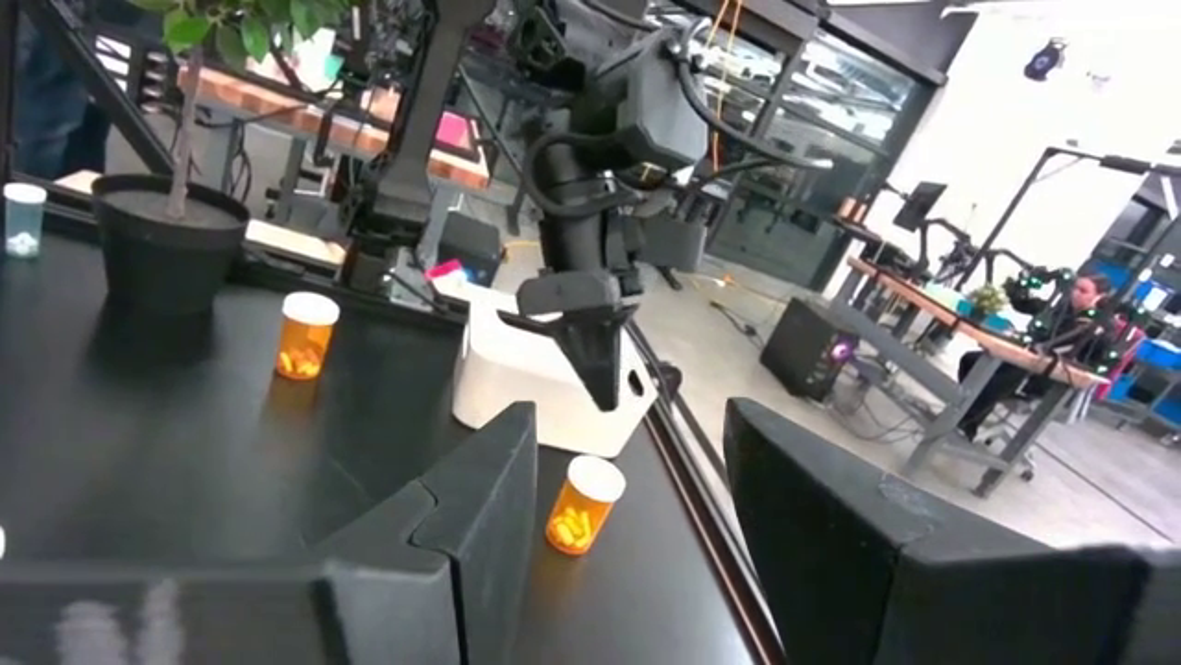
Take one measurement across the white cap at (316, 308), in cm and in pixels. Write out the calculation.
Physical size ≈ 4.6 cm
Endpoints: (283, 308), (338, 308)
Size in the image = 338 − 283 = 55 px
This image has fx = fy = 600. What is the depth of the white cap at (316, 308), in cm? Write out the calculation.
Depth = focal length × physical size ÷ size in the image = 600 × 4.6 ÷ 55 = 50.2 cm
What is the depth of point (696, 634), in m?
0.448
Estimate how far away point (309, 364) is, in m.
0.541
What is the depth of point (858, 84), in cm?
519.6
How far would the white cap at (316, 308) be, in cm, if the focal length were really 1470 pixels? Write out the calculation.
Depth = focal length × physical size ÷ size in the image = 1470 × 4.6 ÷ 55 = 122.9 cm
